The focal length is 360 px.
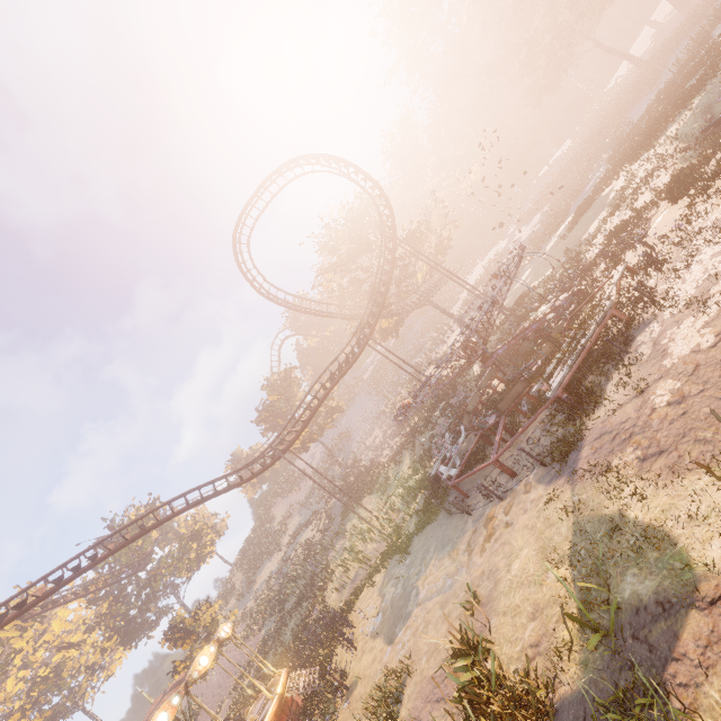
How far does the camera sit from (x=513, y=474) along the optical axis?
1213 centimetres

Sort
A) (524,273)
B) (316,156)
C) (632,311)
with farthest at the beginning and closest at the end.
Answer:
(524,273) > (316,156) > (632,311)

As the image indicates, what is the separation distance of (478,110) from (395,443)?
5370 centimetres

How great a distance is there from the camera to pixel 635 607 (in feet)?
17.7

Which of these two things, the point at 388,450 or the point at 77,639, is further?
the point at 77,639

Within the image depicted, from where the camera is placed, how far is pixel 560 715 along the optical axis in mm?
5395

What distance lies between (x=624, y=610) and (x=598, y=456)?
3616 millimetres

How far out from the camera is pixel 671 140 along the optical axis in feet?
60.0

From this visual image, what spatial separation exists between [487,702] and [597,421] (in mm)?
6607

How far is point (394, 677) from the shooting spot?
10547 millimetres

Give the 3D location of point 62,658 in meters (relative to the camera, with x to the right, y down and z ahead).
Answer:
(-34.53, 34.53, 41.78)

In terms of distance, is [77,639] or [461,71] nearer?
[77,639]

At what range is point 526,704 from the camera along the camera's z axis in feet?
19.7

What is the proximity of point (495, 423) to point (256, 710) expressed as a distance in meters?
19.0

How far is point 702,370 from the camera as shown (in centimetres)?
715

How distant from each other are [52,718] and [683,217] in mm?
65780

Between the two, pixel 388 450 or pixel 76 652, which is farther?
pixel 76 652

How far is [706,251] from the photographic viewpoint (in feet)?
31.9

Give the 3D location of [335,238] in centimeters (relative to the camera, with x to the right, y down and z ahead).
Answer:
(-297, -1431, 4222)

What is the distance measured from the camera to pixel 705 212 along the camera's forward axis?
11125 mm

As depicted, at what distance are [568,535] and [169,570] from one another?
48.2 meters

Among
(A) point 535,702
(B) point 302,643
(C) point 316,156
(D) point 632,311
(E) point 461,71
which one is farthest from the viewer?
(E) point 461,71

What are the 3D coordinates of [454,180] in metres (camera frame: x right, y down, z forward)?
(15.75, -30.08, 60.34)
